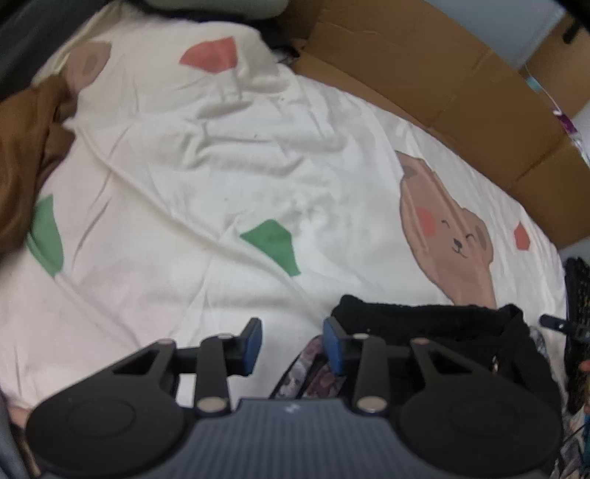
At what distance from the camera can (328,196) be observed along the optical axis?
0.244 meters

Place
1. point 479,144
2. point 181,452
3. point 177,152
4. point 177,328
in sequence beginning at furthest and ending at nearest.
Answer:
point 479,144, point 177,152, point 177,328, point 181,452

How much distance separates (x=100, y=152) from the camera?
0.176 m

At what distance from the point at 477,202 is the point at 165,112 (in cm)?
41.6

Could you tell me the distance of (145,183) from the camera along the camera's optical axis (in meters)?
0.186

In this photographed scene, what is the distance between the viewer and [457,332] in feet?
0.636

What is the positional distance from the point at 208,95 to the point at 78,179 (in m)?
0.150

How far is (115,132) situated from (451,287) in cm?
35.8

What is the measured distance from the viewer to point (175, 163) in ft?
0.673

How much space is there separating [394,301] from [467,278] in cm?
11.3

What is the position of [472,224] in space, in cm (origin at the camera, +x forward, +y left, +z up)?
(29.8, -23.4, 3.8)

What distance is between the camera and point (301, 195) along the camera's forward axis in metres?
0.236

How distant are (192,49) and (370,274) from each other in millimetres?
299

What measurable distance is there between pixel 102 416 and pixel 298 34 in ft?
1.935

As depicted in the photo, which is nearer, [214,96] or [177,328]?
[177,328]

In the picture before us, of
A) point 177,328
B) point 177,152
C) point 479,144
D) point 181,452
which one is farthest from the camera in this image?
point 479,144

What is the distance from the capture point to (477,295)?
9.70 inches

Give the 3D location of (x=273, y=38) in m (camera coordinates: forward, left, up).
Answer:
(0.305, 0.030, 0.317)

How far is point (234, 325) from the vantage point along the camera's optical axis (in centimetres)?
17.4

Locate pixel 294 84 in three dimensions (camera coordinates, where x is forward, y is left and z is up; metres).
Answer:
(0.292, -0.001, 0.212)

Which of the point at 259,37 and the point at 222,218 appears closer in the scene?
the point at 222,218

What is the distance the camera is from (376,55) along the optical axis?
14.45 inches

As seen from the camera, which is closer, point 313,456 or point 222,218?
point 313,456
